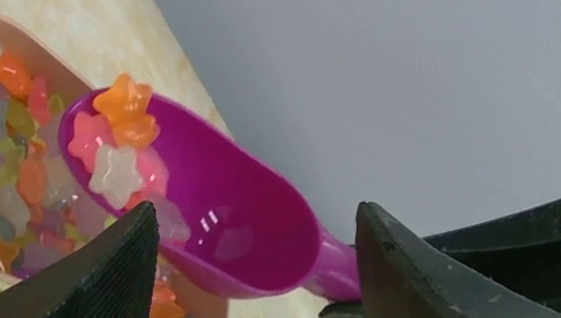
**Question:** Judge whether the surface at [75, 288] lies more than 2.6 in away from the camera. Write 1 for yes and 0 for no.
**Answer:** 1

**Question:** Judge whether the surface at [475, 54] lies more than 10 in away from the camera. Write 1 for yes and 0 for no.
**Answer:** 1

**Question:** Judge whether the surface at [71, 198] lies more than 6 in away from the camera. Write 1 for yes and 0 for no.
**Answer:** 1

**Question:** Judge whether the surface at [23, 213] lies more than 6 in away from the camera. Write 1 for yes and 0 for no.
**Answer:** 1

**Question:** Judge whether the surface at [19, 272] lies more than 4 in away from the camera. Write 1 for yes and 0 for no.
**Answer:** 1

**Question:** Judge whether the surface at [120, 275] lies more than 2.6 in away from the camera. Write 1 for yes and 0 for no.
**Answer:** 1

**Question:** How far is the surface at [107, 75] from where the picture was taken (inches)? Number only.
**Answer:** 13.6

**Question:** what is distance between the surface at [475, 54] and the surface at [19, 272]
Give it in inches. Number only.
**Answer:** 17.1

